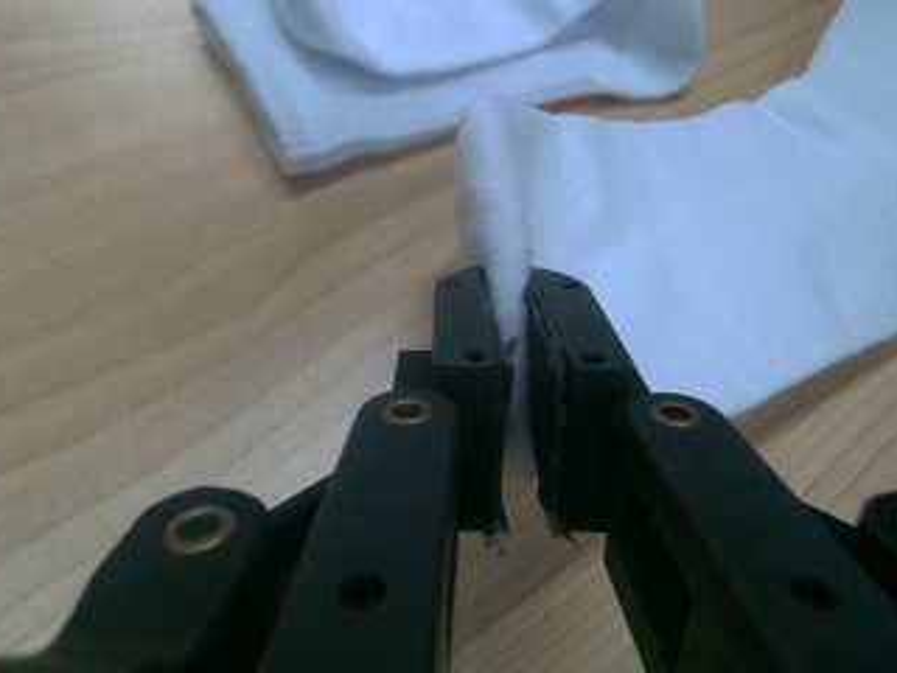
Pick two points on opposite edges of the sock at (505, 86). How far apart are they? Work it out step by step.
True span: about 13.3 cm
Opposite edges: (242, 86), (679, 86)
Span in the image = 679 - 242 = 437 px
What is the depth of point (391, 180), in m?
0.167
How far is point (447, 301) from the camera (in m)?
0.099
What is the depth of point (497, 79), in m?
0.182
